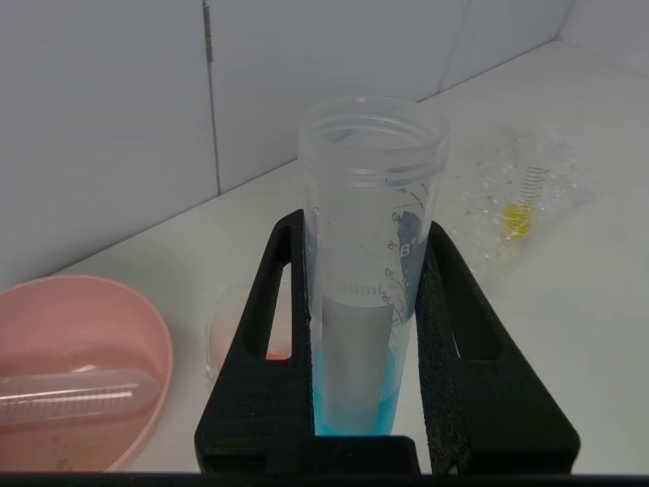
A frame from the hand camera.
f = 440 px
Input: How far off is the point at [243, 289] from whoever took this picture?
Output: Maybe 40.2 cm.
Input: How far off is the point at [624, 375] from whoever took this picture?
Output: Maybe 39.3 cm.
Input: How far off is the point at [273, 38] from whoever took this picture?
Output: Maybe 39.1 cm.
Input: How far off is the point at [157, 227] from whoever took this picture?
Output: Maybe 44.0 cm.
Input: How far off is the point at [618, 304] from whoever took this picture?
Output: Maybe 44.5 cm.
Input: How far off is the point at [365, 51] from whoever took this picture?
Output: Maybe 49.2 cm.
